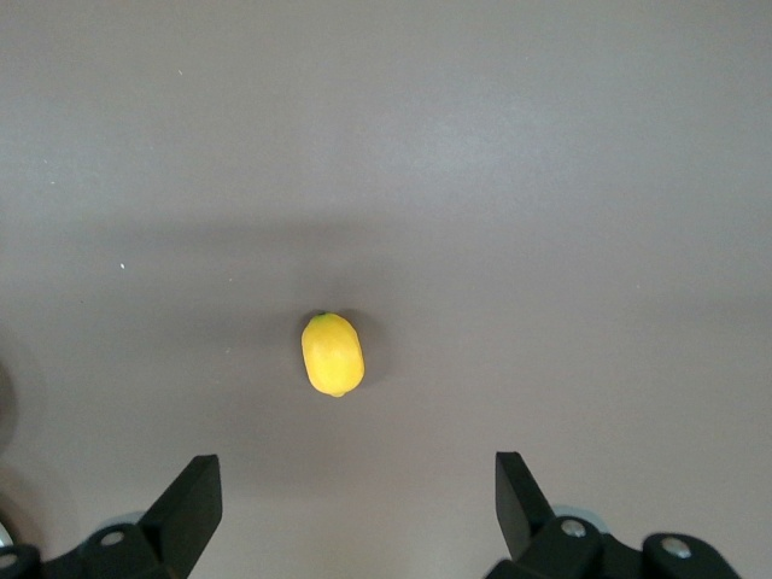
how much left or right till im lined up with the lemon
A) left 42 mm B) right 42 mm
Answer: A
How far ahead, along the approach direction, is the lemon from the gripper fingers?
A) 301 mm B) 661 mm C) 980 mm D) 446 mm
Answer: A
